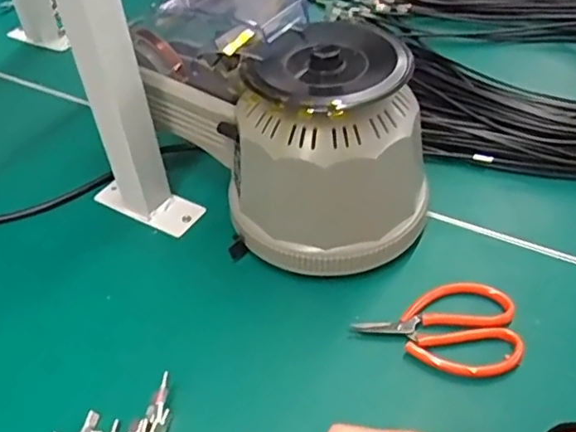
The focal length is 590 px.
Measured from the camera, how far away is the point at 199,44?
1.672ft

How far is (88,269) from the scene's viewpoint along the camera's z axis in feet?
1.584

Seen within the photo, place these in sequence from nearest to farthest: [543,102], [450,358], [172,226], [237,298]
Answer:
1. [450,358]
2. [237,298]
3. [172,226]
4. [543,102]

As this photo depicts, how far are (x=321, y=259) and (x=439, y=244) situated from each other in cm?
10.9

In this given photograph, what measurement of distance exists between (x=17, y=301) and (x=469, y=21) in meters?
0.601

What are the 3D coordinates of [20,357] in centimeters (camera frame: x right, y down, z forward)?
(-19.0, 10.1, 42.6)

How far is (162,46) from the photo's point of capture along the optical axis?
511mm

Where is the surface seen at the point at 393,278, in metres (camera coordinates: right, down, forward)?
(0.081, 0.048, 0.450)

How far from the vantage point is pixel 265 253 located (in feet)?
1.490

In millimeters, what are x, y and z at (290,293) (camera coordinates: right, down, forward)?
(2, 58, 443)

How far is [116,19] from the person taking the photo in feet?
1.336

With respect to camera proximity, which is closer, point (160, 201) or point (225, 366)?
point (225, 366)

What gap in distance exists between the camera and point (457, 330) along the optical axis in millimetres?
408

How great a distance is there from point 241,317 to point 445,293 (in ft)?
0.495

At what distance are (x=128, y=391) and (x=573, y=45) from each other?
632 mm

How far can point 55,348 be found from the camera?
1.408 ft

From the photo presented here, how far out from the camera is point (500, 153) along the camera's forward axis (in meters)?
0.532

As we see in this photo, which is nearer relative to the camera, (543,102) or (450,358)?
(450,358)

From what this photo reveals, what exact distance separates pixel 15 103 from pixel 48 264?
0.254 meters

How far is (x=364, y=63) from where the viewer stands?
0.410m

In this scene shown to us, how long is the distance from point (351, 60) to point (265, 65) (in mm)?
61

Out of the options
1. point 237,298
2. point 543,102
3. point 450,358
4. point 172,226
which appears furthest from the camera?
point 543,102

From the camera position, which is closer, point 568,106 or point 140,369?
point 140,369
